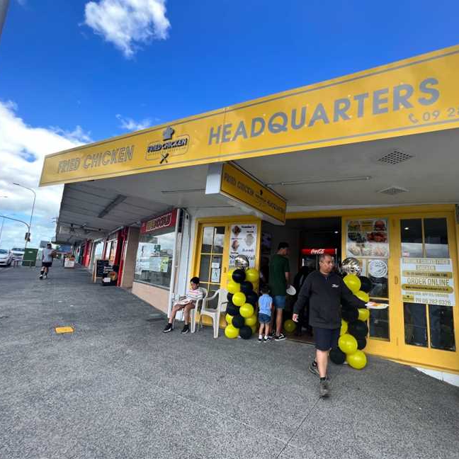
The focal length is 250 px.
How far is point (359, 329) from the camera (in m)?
3.408
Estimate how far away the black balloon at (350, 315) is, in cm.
342.4
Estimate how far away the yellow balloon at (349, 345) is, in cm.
334.0
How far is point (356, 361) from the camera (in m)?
3.291
